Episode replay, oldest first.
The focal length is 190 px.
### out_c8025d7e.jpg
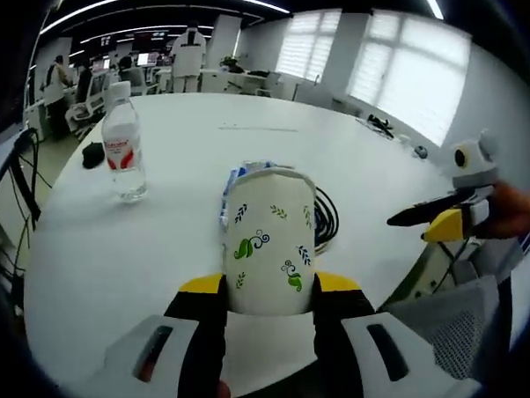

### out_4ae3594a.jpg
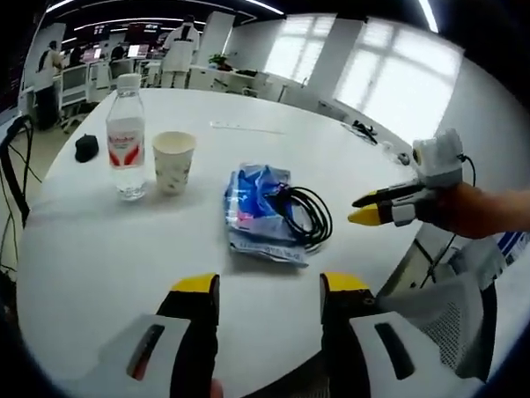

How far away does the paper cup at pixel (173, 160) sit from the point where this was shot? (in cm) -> 22.3
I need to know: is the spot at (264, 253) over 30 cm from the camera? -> no
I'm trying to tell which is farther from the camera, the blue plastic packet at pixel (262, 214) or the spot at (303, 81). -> spot at (303, 81)
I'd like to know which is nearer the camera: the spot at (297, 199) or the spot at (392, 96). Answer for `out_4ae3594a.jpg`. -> spot at (297, 199)
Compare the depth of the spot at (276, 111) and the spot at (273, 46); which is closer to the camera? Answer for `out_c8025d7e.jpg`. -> spot at (276, 111)
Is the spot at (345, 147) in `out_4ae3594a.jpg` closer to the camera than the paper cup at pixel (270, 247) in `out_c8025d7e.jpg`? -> no
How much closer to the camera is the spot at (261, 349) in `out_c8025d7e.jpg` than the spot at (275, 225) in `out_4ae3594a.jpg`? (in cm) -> 10.2
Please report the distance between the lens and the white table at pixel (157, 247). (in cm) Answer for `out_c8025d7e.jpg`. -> 20.2
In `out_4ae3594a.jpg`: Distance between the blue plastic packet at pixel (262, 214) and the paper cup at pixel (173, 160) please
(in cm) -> 14.0
